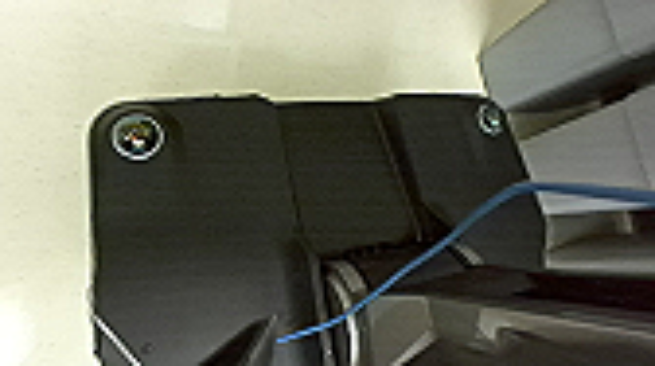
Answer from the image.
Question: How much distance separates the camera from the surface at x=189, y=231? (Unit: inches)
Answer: 16.1

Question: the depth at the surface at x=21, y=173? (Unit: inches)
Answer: 23.7

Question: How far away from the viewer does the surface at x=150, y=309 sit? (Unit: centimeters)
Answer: 37.8

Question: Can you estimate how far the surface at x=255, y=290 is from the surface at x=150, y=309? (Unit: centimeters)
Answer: 11.1

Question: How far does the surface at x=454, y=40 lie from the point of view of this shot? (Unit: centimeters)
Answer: 101.8

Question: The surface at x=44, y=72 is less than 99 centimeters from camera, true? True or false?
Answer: true

